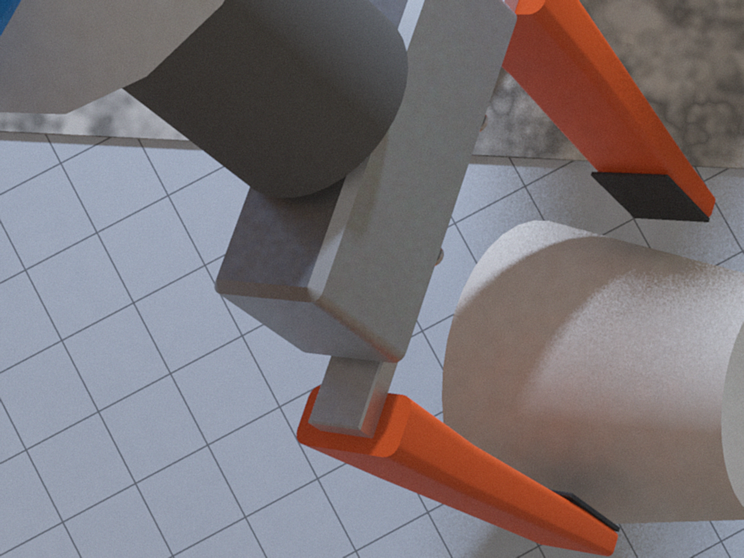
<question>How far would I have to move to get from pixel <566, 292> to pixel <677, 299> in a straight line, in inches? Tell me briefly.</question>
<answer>I get 1.2 in.</answer>
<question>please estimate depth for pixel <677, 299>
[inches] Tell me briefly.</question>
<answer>20.5 in, roughly.</answer>
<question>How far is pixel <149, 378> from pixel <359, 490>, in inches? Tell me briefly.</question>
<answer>My estimate is 2.9 in.</answer>
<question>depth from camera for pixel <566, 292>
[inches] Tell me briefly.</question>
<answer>Somewhere near 20.9 in.</answer>
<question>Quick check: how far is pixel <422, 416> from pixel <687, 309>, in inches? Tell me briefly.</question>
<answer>Around 4.0 in, point to point.</answer>
